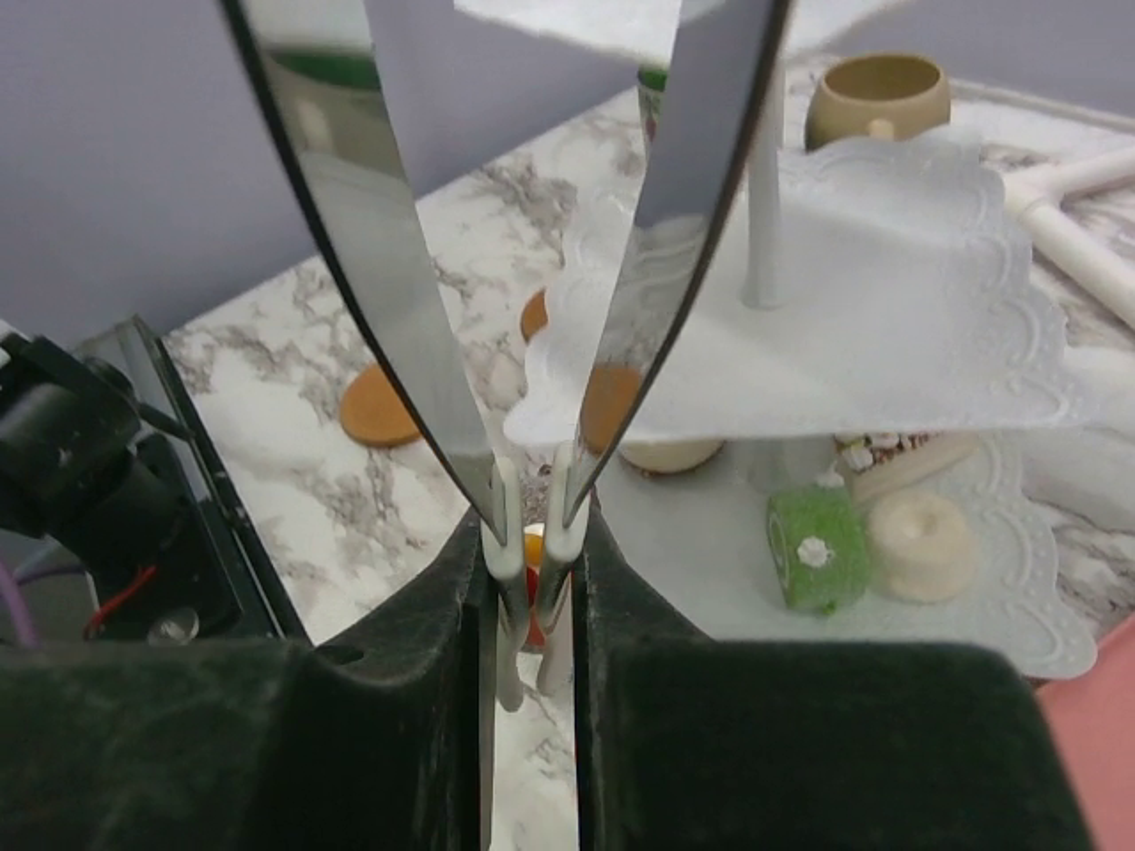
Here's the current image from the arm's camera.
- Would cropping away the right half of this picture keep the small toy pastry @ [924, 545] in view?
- No.
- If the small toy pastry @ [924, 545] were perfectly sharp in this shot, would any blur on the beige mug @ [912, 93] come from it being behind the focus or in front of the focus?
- Behind the focus.
